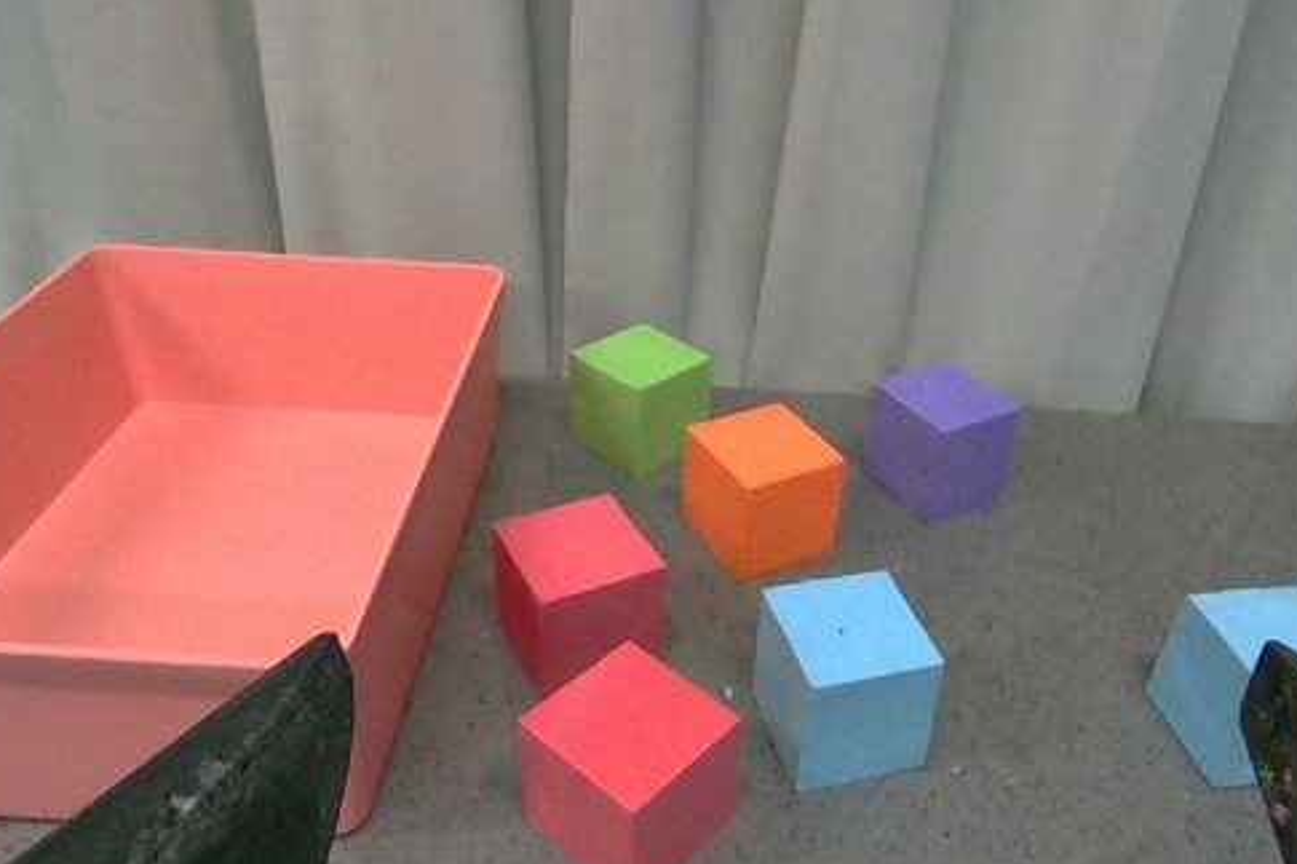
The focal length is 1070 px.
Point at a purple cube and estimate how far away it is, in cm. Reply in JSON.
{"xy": [939, 437], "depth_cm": 57.5}
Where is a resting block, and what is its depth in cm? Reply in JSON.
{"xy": [1218, 637], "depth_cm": 44.9}
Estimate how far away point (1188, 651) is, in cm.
46.8
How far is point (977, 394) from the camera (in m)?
0.61
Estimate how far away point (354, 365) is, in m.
0.65
